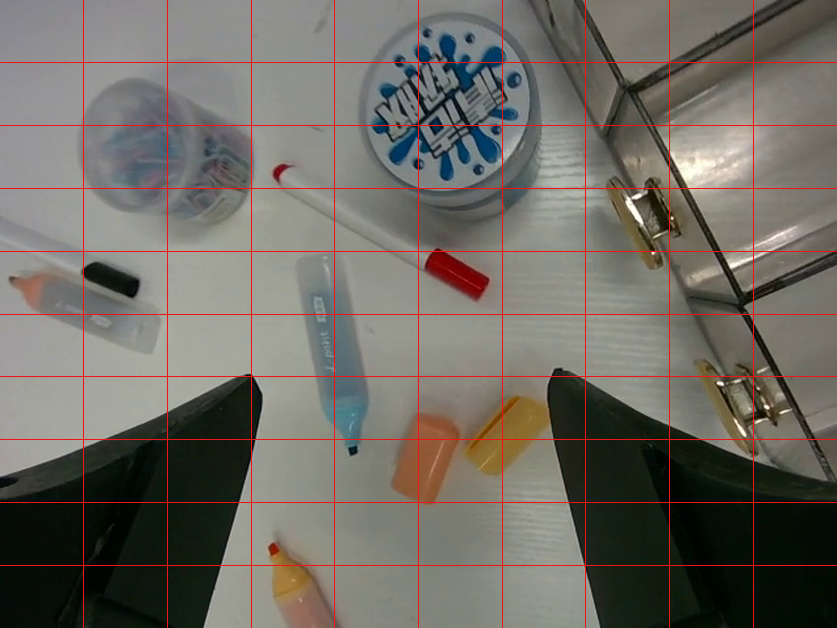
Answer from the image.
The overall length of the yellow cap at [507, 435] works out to four centimetres.
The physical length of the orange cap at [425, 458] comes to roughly four centimetres.
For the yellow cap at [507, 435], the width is two centimetres.
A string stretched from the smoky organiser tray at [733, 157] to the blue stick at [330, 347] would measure twenty centimetres.
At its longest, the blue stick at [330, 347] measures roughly ten centimetres.
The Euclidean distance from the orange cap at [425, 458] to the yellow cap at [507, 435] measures four centimetres.
